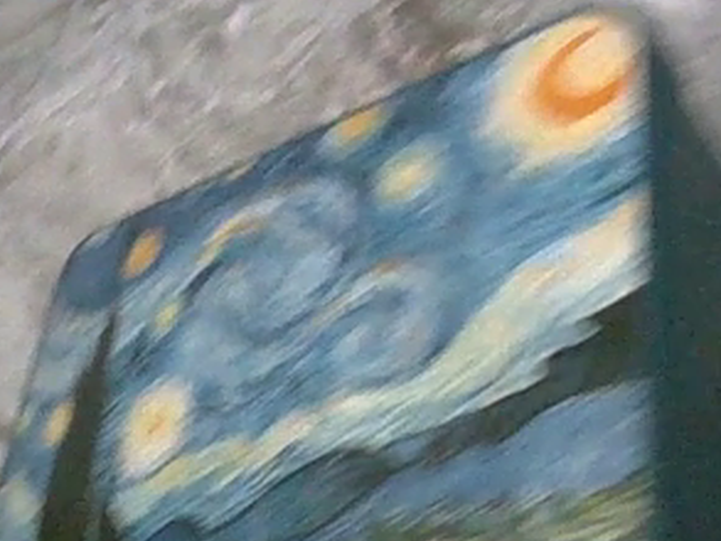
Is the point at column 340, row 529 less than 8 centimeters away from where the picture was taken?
Nope.

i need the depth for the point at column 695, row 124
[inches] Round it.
Approx. 7 inches.

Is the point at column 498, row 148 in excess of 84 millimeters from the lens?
Yep.

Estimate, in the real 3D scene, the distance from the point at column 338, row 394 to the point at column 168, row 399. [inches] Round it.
Approx. 2 inches.

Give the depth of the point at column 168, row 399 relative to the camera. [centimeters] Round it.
Approx. 21 centimeters.

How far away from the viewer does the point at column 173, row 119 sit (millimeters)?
Approx. 443 millimeters.

